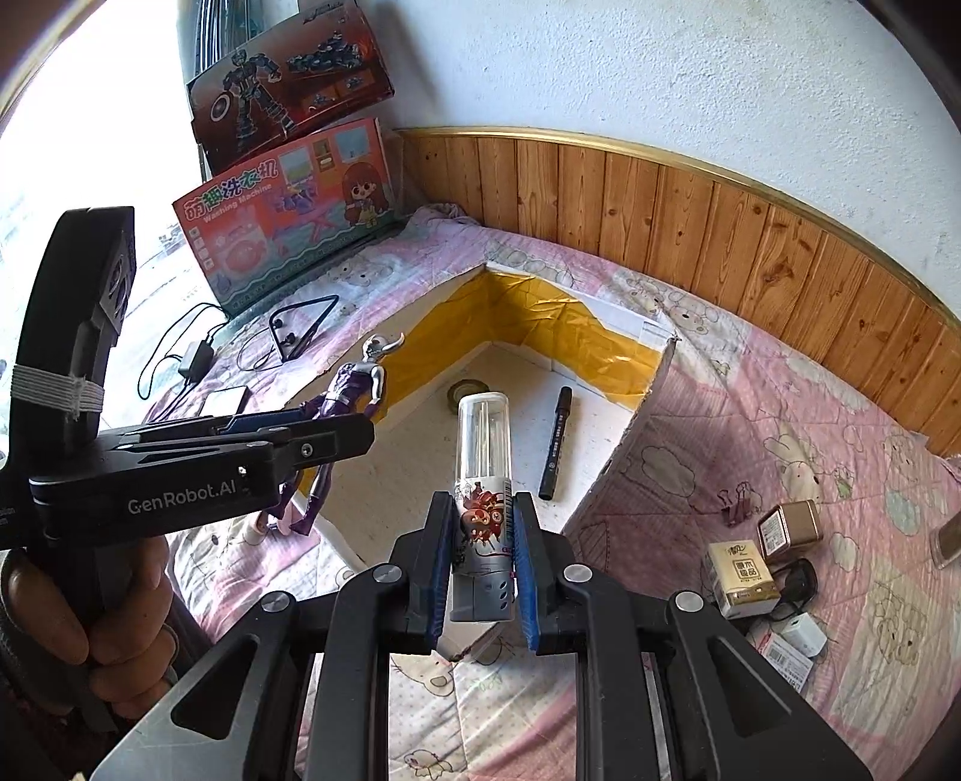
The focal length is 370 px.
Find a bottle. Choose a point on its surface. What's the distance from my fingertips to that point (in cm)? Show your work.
Where the fingertips would meet: pixel (483, 509), depth ≈ 12.9 cm
Bottle: pixel (482, 562), depth ≈ 10.6 cm
Forward = object depth - fingertip depth = 10.6 - 12.9 = -2.3 cm
Right of the fingertips ≈ -0.1 cm
Down from the fingertips ≈ 1.1 cm
Total distance = √(forward² + right² + down²) = √((-2.3)² + (-0.1)² + 1.1²) = 2.6 cm
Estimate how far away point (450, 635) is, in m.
0.155
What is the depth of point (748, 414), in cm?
36.4
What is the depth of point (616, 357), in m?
0.351
